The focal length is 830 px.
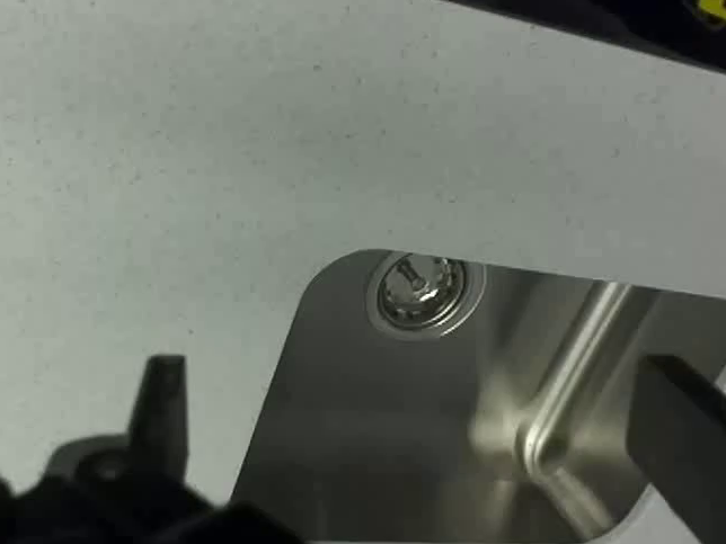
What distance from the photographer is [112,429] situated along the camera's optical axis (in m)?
0.533

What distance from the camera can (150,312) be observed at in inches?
19.53

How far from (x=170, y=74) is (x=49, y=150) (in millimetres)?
77

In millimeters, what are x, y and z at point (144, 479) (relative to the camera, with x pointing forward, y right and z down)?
(109, -30, 28)

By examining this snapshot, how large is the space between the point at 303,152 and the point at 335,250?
7.1 cm

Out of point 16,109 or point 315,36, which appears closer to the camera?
point 16,109

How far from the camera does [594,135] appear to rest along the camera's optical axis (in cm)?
53.8

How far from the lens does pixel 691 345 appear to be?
2.496 feet

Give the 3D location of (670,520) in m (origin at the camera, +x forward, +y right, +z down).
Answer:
(0.788, 0.271, 0.224)

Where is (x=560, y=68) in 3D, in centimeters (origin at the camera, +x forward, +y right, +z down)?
(50.4, 11.3, -11.9)

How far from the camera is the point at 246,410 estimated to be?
22.11 inches

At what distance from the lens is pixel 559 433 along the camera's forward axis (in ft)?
2.881

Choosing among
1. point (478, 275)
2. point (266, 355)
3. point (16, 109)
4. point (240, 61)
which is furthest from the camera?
point (478, 275)

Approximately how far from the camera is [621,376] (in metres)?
0.824

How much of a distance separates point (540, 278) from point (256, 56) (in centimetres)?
44.7

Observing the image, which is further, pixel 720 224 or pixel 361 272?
pixel 361 272

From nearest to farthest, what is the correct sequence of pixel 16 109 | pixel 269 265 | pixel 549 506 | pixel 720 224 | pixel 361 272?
pixel 16 109
pixel 269 265
pixel 720 224
pixel 361 272
pixel 549 506

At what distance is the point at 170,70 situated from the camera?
42.4 centimetres

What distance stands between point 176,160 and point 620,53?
0.268 meters

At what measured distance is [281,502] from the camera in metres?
0.719

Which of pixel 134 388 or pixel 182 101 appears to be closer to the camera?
pixel 182 101

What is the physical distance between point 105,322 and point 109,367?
0.035 metres

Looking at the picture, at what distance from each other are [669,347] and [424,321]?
0.698 ft
